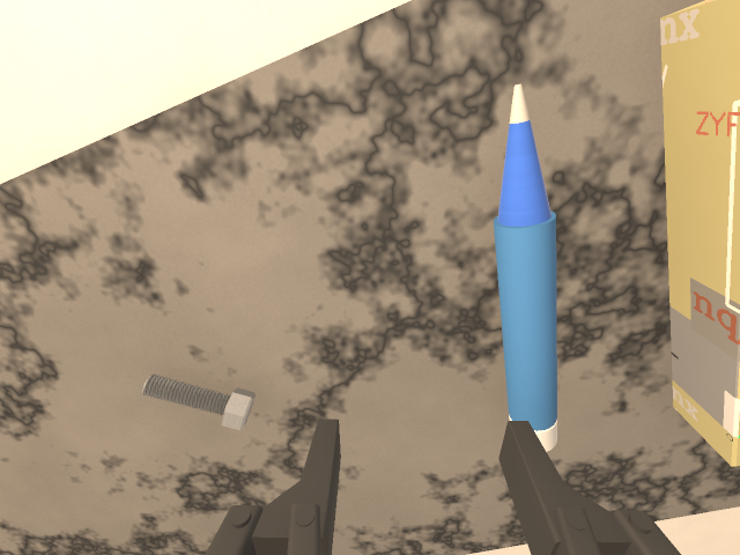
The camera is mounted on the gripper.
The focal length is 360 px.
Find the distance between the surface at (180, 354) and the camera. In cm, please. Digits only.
13.6
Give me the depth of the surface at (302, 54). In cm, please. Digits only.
9.4
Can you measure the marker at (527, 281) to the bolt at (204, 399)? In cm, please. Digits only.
11.8
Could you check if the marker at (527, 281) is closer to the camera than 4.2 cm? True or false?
False.
